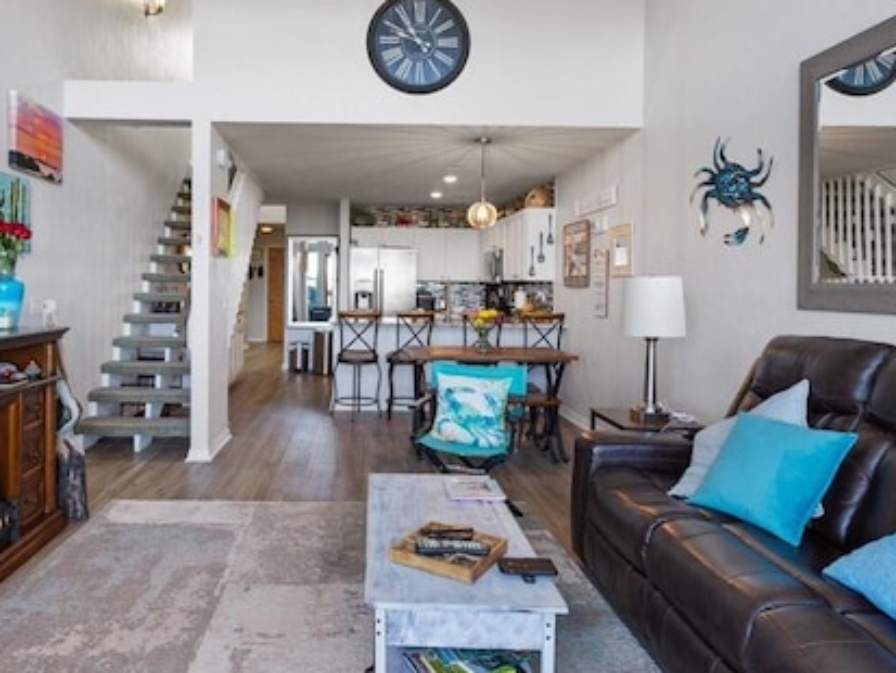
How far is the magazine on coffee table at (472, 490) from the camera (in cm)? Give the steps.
Opposite edges: (445, 488), (502, 490)
Actual size: about 23.1 cm
Size in pixels = sqrt((502 - 445)^2 + (490 - 488)^2) = 57 px
Focal length: about 650 px
Depth = focal length * actual size / size in pixels = 650 * 23.1 / 57 = 263.4 cm
